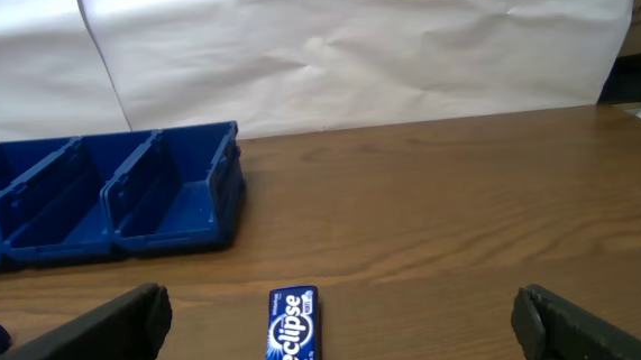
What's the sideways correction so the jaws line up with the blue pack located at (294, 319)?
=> 40 millimetres to the left
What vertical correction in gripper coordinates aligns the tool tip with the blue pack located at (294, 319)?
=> 148 millimetres down
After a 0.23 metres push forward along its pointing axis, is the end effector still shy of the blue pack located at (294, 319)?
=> no
